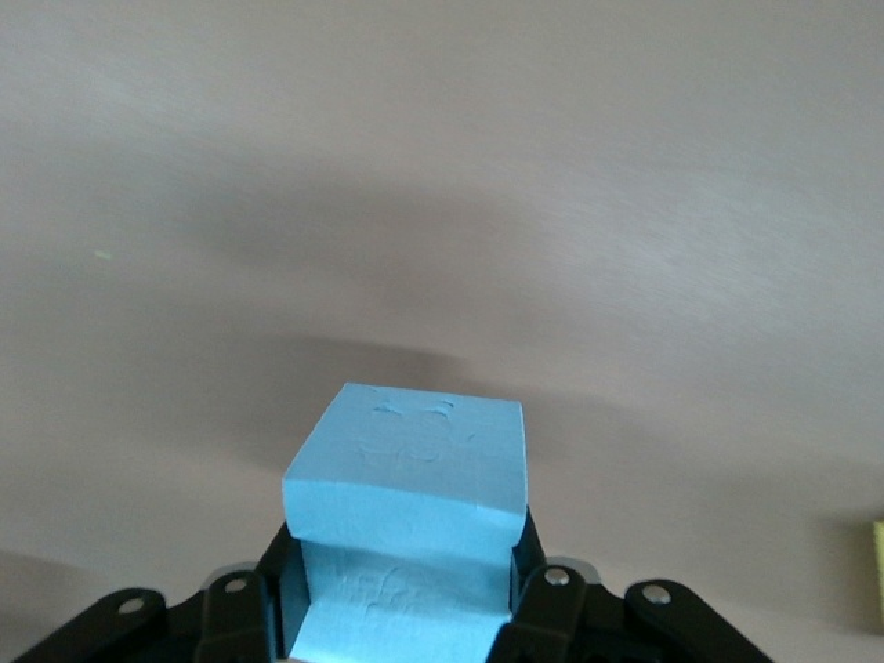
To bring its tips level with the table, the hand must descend 8.2 centimeters.
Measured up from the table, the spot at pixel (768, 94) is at 0.0 centimeters.
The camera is 23.0 centimeters above the table.
